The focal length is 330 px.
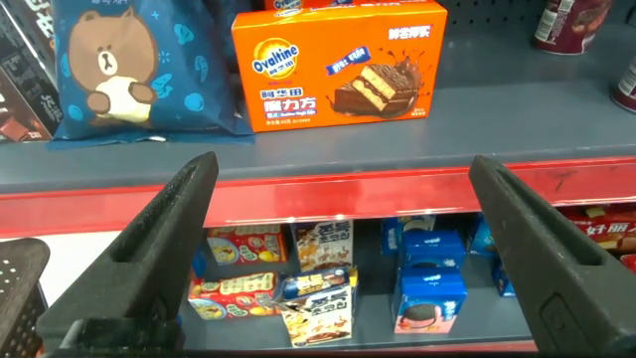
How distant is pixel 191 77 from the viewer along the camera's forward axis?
0.278 m

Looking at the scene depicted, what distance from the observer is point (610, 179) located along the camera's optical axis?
278 millimetres

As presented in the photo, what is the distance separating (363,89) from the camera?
29.7cm

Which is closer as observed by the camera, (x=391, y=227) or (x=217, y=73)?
(x=217, y=73)

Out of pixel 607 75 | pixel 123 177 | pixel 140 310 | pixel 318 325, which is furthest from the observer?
pixel 318 325

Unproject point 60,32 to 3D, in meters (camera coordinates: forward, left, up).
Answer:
(0.282, 0.223, 0.132)

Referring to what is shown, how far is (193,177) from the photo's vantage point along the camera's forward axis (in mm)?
105

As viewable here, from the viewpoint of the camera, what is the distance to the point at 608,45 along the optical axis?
17.39 inches

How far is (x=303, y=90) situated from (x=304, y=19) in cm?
5.9

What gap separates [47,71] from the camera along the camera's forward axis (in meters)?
0.322

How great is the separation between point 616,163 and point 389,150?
0.190 meters

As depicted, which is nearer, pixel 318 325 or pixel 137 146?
pixel 137 146

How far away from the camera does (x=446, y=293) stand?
0.491 metres

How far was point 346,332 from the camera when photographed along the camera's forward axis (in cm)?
54.7

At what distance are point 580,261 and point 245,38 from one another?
0.831 ft

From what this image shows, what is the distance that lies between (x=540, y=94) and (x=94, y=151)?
1.497 feet

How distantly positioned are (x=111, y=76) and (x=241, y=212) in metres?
0.159

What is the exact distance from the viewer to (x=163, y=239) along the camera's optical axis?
8.2cm

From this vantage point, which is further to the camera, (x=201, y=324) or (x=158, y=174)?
(x=201, y=324)

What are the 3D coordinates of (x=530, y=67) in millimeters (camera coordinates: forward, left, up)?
(396, -260, 143)

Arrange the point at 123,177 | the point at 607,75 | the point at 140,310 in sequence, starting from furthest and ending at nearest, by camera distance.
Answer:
the point at 607,75, the point at 123,177, the point at 140,310

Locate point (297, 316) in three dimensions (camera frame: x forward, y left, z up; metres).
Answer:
(0.493, 0.029, -0.200)

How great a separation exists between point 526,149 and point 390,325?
0.418m
